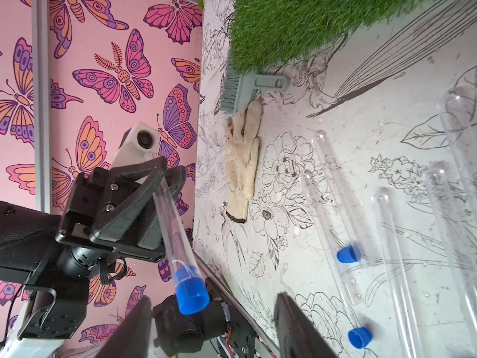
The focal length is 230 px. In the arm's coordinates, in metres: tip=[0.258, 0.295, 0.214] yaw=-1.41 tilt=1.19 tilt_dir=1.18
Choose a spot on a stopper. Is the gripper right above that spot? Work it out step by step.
Stopper: at (189, 297)
Spot straight below the gripper: (445, 255)
Gap right in the image ≈ -0.024 m
Gap up in the image ≈ -0.003 m
Image right, in the arm's axes = (cos(yaw), sin(yaw)) = (cos(-1.41), sin(-1.41)) = (0.160, -0.987)
Image up, in the arm's axes = (-sin(yaw), cos(yaw)) = (0.987, 0.160)
Move = gap right × image right + gap up × image up = -0.024 × (0.160, -0.987) + (-0.003) × (0.987, 0.160) = (-0.007, 0.023) m
New position = tip + move = (0.258, 0.295) + (-0.007, 0.023) = (0.251, 0.318) m
Distance to move = √((-0.007)² + 0.023²) = 0.024 m
Lined up (within 0.02 m)? 0.024 ≥ 0.02, so no
